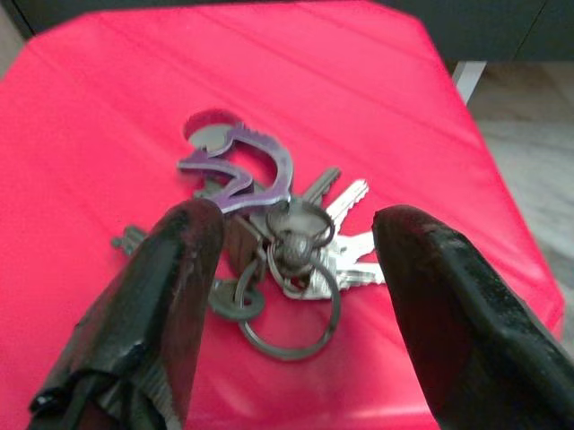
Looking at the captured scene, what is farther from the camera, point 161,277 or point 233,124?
point 233,124

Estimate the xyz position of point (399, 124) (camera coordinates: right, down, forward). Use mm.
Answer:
(53, -39, 167)

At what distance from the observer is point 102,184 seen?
15.0cm

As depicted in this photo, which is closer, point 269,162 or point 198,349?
point 198,349

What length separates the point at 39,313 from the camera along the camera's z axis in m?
0.118

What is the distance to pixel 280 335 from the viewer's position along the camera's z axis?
0.373 ft

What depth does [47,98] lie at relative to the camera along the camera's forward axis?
18.8cm

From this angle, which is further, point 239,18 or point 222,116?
point 239,18

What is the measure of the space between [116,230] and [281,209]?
6.2 cm

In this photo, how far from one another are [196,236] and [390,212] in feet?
0.170

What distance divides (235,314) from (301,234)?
34mm

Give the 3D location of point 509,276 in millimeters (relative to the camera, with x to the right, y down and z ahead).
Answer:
(77, 23, 124)

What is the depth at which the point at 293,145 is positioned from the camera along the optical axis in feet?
0.528

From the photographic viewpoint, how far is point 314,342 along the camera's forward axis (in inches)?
4.41

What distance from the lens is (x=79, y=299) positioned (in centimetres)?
12.0

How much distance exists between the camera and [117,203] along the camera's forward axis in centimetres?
14.3

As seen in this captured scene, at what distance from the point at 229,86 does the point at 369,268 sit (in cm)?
12.1

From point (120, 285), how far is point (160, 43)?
19.7 cm

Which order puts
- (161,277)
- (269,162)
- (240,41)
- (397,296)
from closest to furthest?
(161,277) < (397,296) < (269,162) < (240,41)

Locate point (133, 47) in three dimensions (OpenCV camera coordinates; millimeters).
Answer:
(-90, -96, 216)

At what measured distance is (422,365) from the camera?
0.253 feet

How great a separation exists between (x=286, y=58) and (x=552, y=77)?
963 millimetres

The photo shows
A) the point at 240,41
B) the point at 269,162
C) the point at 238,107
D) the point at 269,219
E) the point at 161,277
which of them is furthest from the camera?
the point at 240,41
